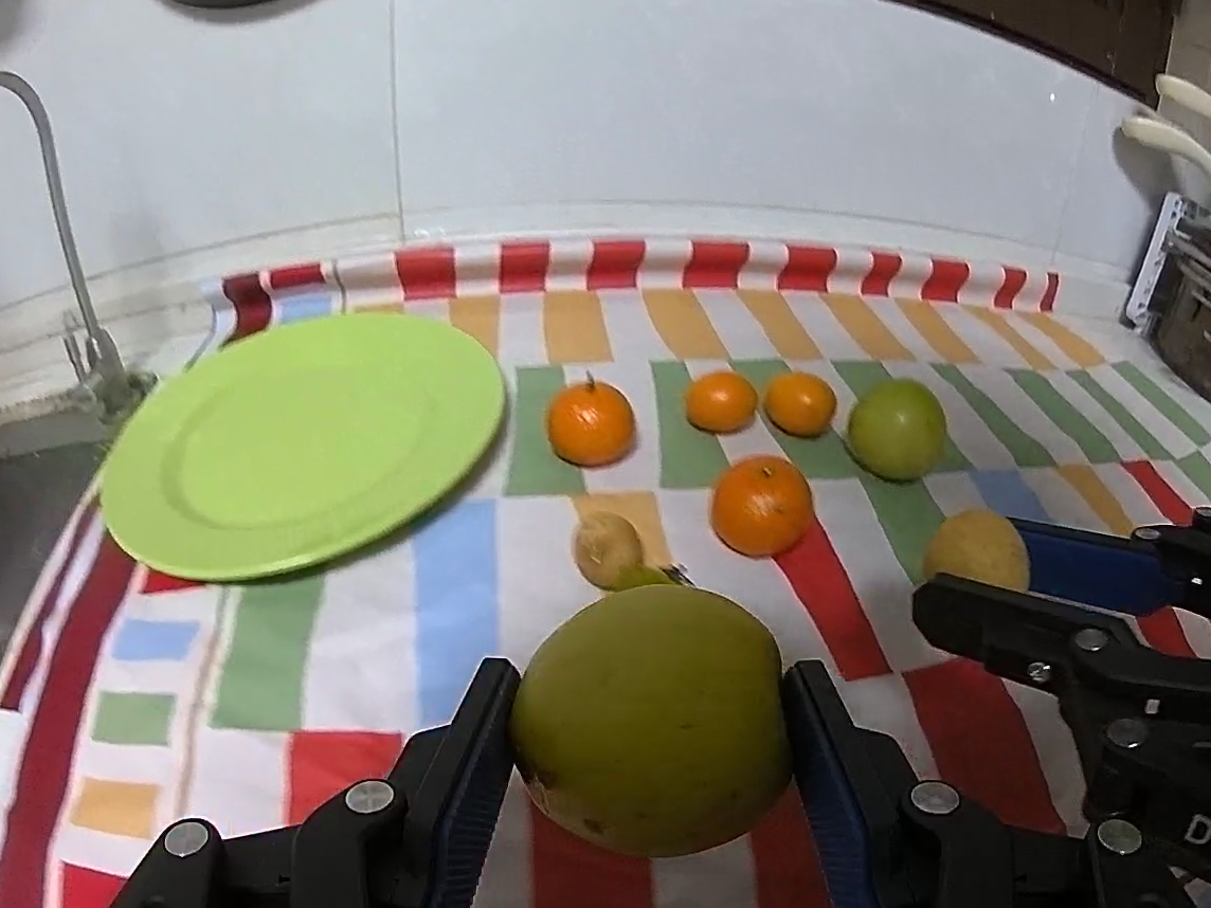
Would the camera flash's light be weaker by the time it reached the large yellow-green fruit at [649, 742] than at the large green fruit at [897, 427]? Answer in JSON.
=> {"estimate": "no"}
Sweeping a sheet leftward across the whole view, which ends up covered last: the large yellow-green fruit at [649, 742] or the large green fruit at [897, 427]? Answer in JSON.
=> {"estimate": "the large yellow-green fruit"}
An arm moving in from the image's left side grabs the first object it reaches horizontally. Which is it, the large green fruit at [897, 427] or the large yellow-green fruit at [649, 742]? Answer in JSON.
=> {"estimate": "the large yellow-green fruit"}
A laser rangefinder at the camera fires one pulse that strikes both the large green fruit at [897, 427] and the large yellow-green fruit at [649, 742]. Does the reflection off the large green fruit at [897, 427] come back later? Answer in JSON.
=> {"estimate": "yes"}
